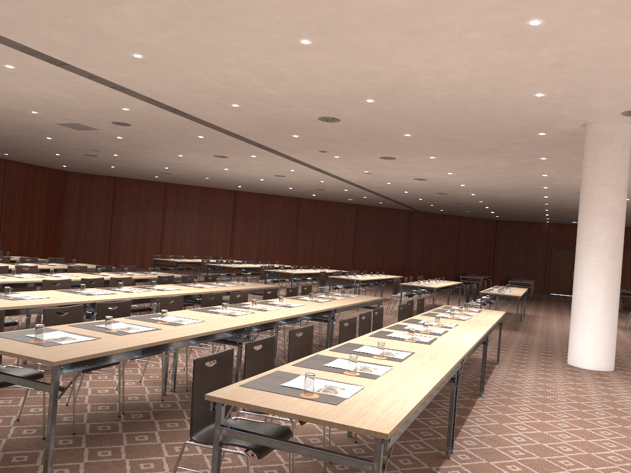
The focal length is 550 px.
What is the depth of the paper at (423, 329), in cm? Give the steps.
Edge pixels: (407, 326), (447, 331)
Physical size: about 42.7 cm
Size in the image = sqrt((447 - 407)^2 + (331 - 326)^2) = 40 px
Depth = focal length * physical size / size in the image = 550 * 42.7 / 40 = 587.1 cm
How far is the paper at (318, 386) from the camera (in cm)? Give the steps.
Edge pixels: (280, 385), (363, 387)
Physical size: about 46.9 cm
Size in the image = sqrt((363 - 280)^2 + (387 - 385)^2) = 83 px
Depth = focal length * physical size / size in the image = 550 * 46.9 / 83 = 310.8 cm
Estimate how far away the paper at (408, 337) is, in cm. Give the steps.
Edge pixels: (389, 334), (432, 339)
Physical size: about 41.3 cm
Size in the image = sqrt((432 - 389)^2 + (339 - 334)^2) = 43 px
Depth = focal length * physical size / size in the image = 550 * 41.3 / 43 = 528.3 cm
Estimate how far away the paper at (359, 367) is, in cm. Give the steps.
Edge pixels: (329, 362), (387, 371)
Physical size: about 39.2 cm
Size in the image = sqrt((387 - 329)^2 + (371 - 362)^2) = 59 px
Depth = focal length * physical size / size in the image = 550 * 39.2 / 59 = 365.4 cm
